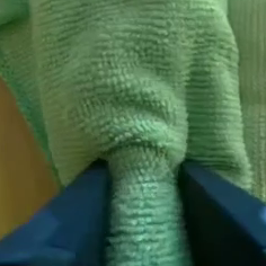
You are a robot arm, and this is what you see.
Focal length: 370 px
I want to know how far the lime-green roll located at (142, 163) is from the camera. -> about 0.091 m
How far into the scene is pixel (161, 223), counting from the camera? -> about 0.090 m
Estimate how far from the lens the rolled lime-green towel located at (128, 57) is. -> about 0.096 m
Determine the distance from the lime-green roll located at (142, 163) to the rolled lime-green towel located at (128, 57). -> about 0.028 m
Which is nearer to the camera, would you say: pixel (253, 83) or pixel (83, 140)? -> pixel (83, 140)
